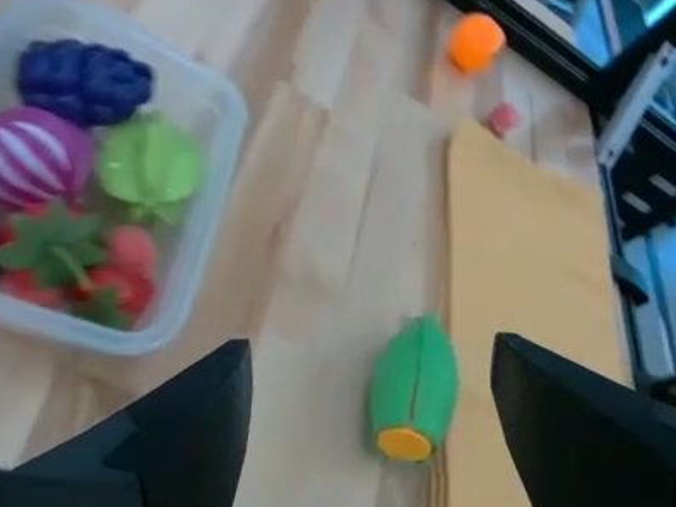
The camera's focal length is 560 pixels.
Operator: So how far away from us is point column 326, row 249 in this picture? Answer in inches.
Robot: 14.0 inches.
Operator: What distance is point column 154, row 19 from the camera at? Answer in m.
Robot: 0.380 metres.
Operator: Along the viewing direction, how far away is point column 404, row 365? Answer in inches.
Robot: 11.7 inches.
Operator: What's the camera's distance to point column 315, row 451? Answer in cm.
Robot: 28.2 centimetres.
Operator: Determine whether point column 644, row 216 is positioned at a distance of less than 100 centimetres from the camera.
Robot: Yes.
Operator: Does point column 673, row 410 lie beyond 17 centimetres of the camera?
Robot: No.
